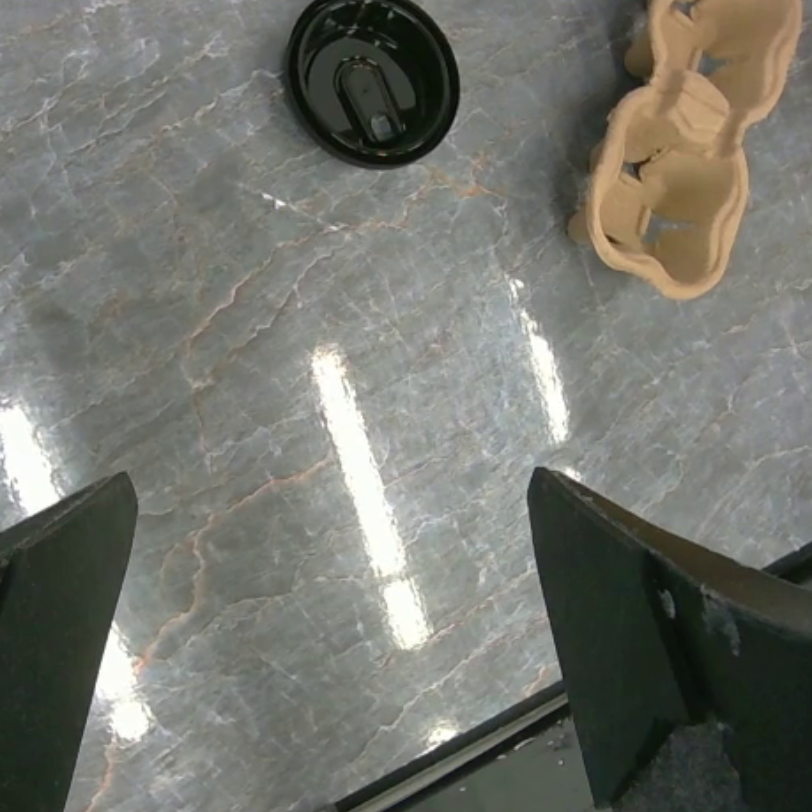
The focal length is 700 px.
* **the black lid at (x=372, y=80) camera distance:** 14 inches
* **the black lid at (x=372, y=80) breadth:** 3 inches
